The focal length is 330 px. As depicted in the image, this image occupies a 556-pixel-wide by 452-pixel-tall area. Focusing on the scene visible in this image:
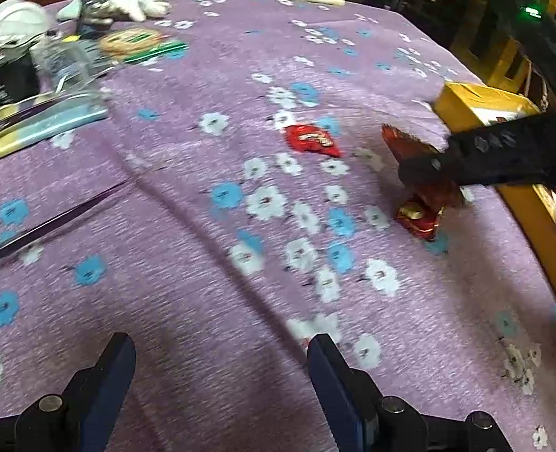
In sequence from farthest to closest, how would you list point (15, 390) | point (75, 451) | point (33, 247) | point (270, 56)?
point (270, 56) → point (33, 247) → point (15, 390) → point (75, 451)

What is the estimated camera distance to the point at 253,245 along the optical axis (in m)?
0.189

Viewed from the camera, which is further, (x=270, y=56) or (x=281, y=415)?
(x=270, y=56)

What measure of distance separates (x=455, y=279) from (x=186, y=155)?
21.2 cm

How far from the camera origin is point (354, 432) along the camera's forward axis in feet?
0.228

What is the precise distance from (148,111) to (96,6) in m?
0.223

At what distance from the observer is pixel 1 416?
99mm

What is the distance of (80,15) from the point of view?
0.293 metres

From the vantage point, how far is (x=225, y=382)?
0.466ft

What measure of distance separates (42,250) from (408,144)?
10.16 inches

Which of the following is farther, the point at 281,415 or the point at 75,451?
the point at 281,415

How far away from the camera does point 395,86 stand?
0.367 metres

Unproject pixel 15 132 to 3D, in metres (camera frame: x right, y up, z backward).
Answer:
(-0.212, 0.084, -0.199)

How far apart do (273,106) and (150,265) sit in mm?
164

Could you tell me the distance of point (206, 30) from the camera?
1.211ft

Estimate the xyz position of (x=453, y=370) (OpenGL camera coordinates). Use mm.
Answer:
(112, -84, -166)

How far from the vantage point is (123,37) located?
306mm

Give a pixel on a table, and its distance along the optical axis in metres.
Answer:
(172, 182), 0.206 metres
